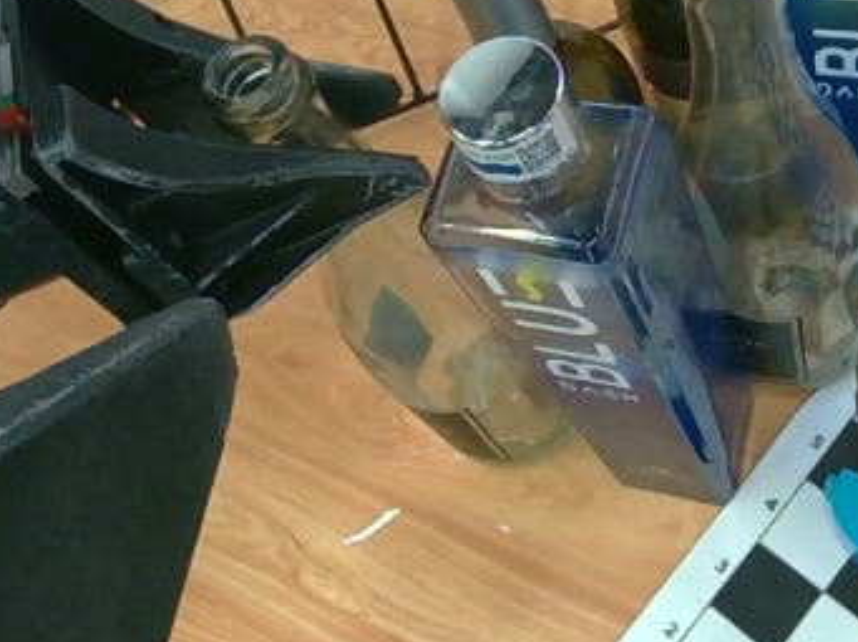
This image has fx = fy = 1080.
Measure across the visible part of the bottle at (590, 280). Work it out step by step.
True size: about 7.4 cm
Edges: (515, 340), (692, 200)
Size in pixels = sqrt((692 - 515)^2 + (340 - 200)^2) = 226 px
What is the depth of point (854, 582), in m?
0.487
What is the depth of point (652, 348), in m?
0.347
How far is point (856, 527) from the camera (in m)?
0.469
